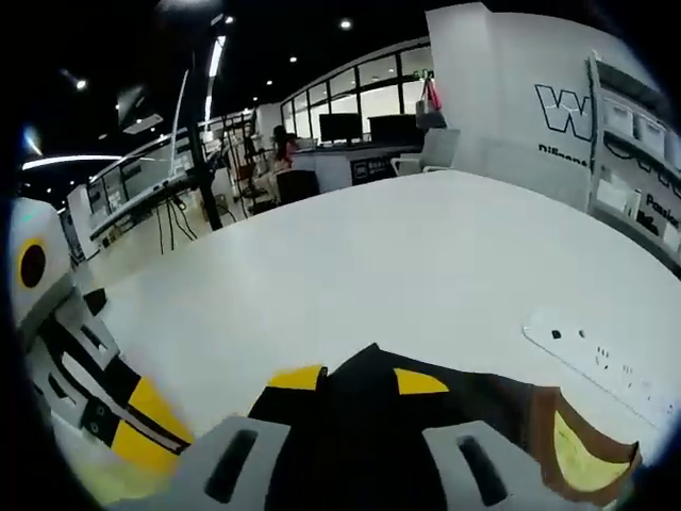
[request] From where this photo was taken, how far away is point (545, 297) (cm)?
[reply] 16.0 cm
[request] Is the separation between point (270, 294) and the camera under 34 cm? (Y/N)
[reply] Y
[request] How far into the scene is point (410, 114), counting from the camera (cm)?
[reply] 261.2 cm
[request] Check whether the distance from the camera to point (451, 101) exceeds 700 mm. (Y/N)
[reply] Y
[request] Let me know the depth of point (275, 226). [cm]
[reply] 35.5 cm
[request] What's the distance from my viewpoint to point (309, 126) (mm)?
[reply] 4672 mm
